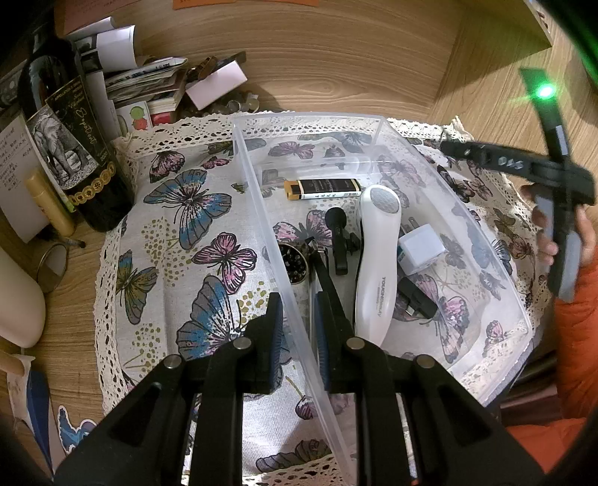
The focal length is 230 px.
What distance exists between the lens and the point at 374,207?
7.13 inches

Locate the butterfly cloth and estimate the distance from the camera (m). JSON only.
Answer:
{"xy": [194, 239], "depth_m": 0.184}

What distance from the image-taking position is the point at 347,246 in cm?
18.7

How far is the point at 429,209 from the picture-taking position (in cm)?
19.6

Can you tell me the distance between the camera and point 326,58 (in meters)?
0.283

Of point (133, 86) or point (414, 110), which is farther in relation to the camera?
point (414, 110)

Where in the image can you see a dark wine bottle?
(71, 142)

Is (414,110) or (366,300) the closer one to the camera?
(366,300)

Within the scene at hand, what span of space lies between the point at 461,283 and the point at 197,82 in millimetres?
367

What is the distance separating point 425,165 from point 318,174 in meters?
0.116

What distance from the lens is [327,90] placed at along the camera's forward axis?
13.17 inches

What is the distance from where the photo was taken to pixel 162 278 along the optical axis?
16.1cm

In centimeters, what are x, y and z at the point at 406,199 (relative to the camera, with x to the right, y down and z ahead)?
(11.5, -4.5, 22.5)

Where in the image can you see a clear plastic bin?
(497, 269)

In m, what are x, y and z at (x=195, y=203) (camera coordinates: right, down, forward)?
(-0.101, -0.037, 0.206)

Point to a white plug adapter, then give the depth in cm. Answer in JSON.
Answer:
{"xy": [421, 251], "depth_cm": 16.9}

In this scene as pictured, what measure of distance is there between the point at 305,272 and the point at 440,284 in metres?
0.132

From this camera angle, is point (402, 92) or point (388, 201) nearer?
point (388, 201)

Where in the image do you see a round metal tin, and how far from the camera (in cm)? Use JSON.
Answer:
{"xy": [293, 262], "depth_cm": 17.6}

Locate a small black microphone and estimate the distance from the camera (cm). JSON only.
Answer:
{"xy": [338, 239], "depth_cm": 18.5}

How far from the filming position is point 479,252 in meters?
0.141

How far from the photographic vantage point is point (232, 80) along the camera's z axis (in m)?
0.218

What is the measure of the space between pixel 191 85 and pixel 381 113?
0.367m
